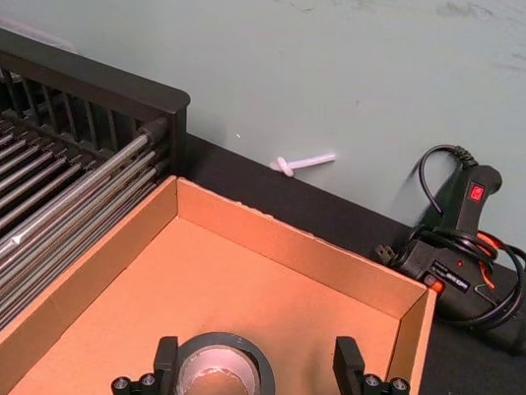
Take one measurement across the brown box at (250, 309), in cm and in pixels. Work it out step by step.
Real span ≈ 24.7 cm
Endpoints: (0, 333), (432, 292)
Span in the image = √((432 - 0)² + (333 - 292)²) = 434 px
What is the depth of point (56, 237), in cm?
21.5
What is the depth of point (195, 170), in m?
0.367
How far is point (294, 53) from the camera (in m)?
0.310
